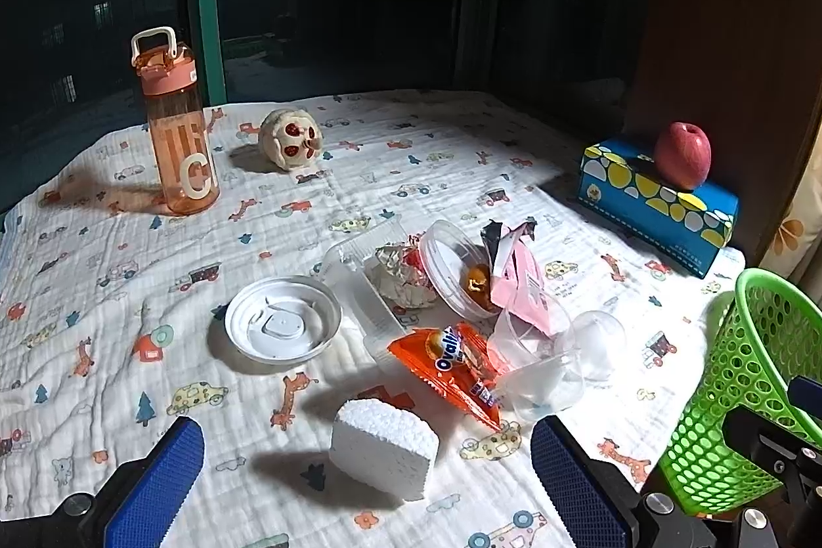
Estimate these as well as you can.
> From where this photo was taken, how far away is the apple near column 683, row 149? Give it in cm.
around 34.2cm
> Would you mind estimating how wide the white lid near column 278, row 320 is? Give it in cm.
around 9.7cm
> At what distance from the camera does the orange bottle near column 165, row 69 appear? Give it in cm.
around 33.5cm
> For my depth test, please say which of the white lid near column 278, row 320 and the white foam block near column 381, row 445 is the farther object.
the white lid
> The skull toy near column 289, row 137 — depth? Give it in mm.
around 502mm
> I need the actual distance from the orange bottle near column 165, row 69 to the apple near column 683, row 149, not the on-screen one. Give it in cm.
around 59.3cm
